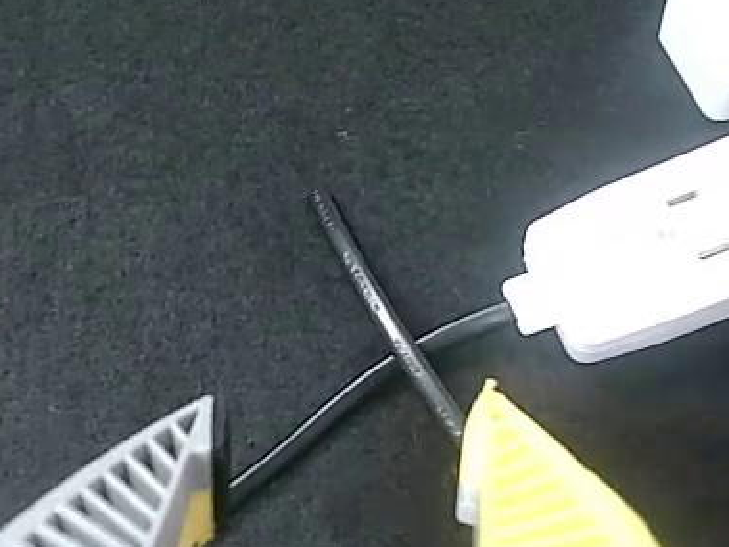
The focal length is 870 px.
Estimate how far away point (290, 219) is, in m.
0.199
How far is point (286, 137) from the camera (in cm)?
20.8
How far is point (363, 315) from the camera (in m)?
0.187
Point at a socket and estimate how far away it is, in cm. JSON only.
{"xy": [680, 248], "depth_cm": 16.2}
